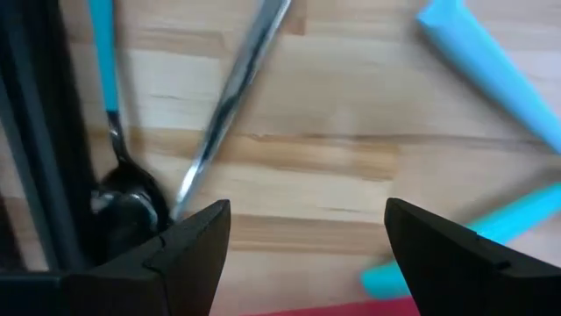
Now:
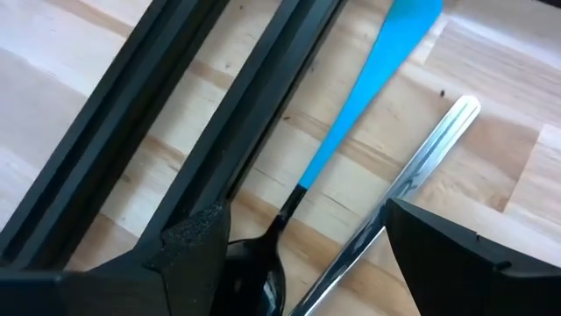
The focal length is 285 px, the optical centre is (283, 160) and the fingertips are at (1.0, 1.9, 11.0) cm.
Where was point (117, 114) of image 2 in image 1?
out of view
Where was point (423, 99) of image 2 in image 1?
out of view
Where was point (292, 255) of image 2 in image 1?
[158, 155]
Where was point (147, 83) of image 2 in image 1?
out of view
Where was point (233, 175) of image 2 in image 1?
[70, 123]
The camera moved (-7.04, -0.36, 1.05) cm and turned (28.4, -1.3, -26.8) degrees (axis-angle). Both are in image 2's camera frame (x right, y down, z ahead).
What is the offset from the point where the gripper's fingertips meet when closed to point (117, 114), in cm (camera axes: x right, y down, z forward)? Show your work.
Same point in image 1: out of view, so can't triangulate
Depth by eye ≈ 12.1 cm
Right of the camera = (x − centre x) × depth ÷ focal length = (117 − 283) × 12.1 ÷ 285 = -7.0 cm
Down from the camera = (y − centre y) × depth ÷ focal length = (114 − 160) × 12.1 ÷ 285 = -2.0 cm
From the fingertips = (right, down, depth) − fingertips = (-7.0, -2.0, 12.1) − (1.0, 1.9, 11.0) = (-8.0, -3.9, 1.1) cm
Is that point where the fingertips would close? no
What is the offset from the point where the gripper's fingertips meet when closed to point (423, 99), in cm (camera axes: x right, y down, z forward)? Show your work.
Same point in image 1: out of view, so can't triangulate
Depth by eye ≈ 12.7 cm
Right of the camera = (x − centre x) × depth ÷ focal length = (423 − 283) × 12.7 ÷ 285 = 6.2 cm
Down from the camera = (y − centre y) × depth ÷ focal length = (99 − 160) × 12.7 ÷ 285 = -2.7 cm
From the fingertips = (right, down, depth) − fingertips = (6.2, -2.7, 12.7) − (1.0, 1.9, 11.0) = (5.2, -4.6, 1.7) cm
Is that point where the fingertips would close? no
